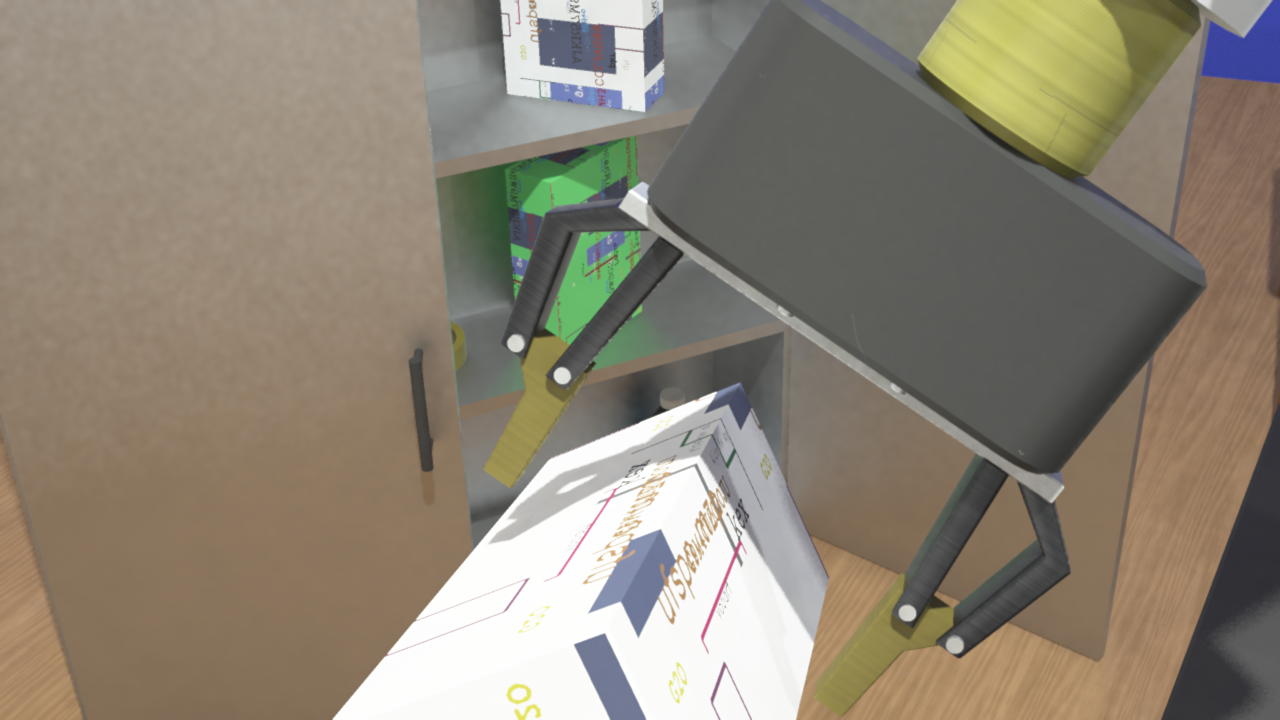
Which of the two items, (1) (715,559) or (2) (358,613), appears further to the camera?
(2) (358,613)

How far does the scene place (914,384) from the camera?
0.39 m

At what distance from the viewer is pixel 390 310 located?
139.8 centimetres

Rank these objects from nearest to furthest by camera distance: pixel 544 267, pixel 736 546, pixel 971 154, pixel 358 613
pixel 971 154
pixel 544 267
pixel 736 546
pixel 358 613

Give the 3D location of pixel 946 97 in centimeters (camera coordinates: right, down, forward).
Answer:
(7.3, -6.2, 37.9)

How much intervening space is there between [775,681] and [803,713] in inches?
50.78

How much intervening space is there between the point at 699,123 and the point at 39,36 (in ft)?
3.31

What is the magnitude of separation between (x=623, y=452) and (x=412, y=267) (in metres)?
0.90

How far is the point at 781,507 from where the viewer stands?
1.693 ft

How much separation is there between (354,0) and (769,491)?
85.0cm

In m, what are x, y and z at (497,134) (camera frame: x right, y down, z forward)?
(-0.140, -0.222, 1.577)

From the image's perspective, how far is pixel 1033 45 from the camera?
0.36m

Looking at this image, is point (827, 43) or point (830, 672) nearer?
point (827, 43)

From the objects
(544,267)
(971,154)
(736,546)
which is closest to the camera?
(971,154)

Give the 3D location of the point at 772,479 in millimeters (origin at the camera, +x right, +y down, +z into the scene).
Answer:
(43, 39, 519)

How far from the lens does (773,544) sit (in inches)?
19.27

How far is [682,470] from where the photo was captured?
446 mm

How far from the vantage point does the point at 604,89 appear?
1617 millimetres

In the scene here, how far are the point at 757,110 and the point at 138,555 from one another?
1275 millimetres

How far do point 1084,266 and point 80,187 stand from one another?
1.11 m

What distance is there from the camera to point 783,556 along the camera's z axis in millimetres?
495

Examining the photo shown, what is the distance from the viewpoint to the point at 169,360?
4.646 ft
